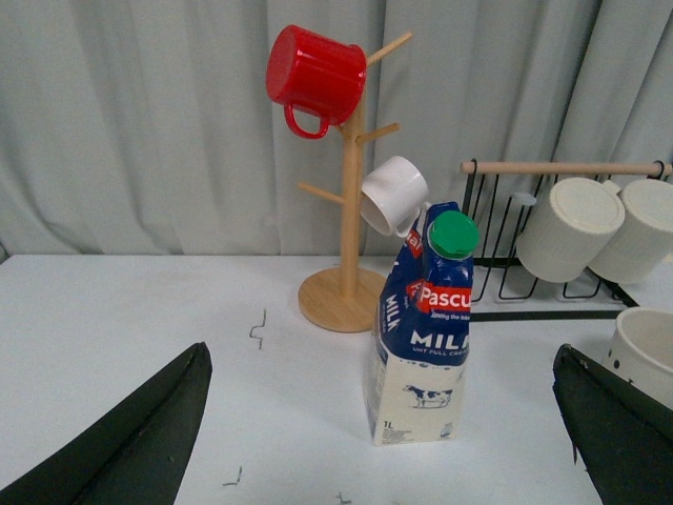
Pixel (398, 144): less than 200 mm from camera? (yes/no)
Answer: no
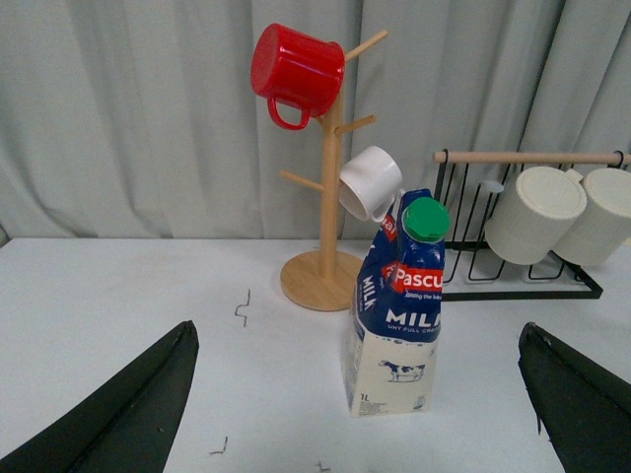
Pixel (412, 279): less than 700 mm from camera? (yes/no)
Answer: yes
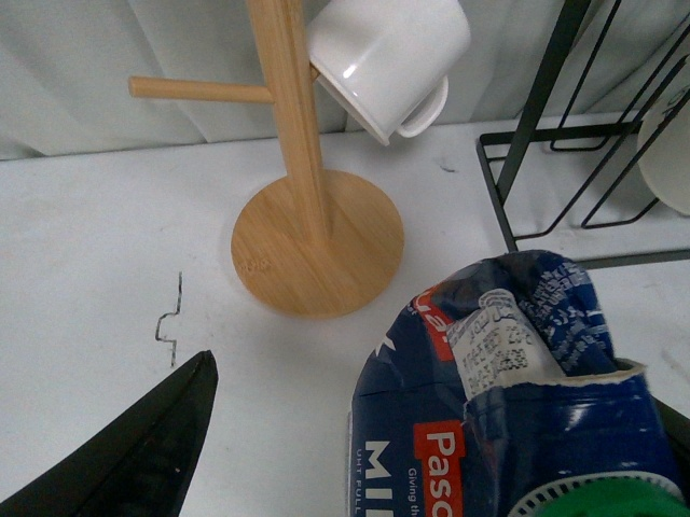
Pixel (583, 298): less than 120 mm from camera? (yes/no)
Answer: yes
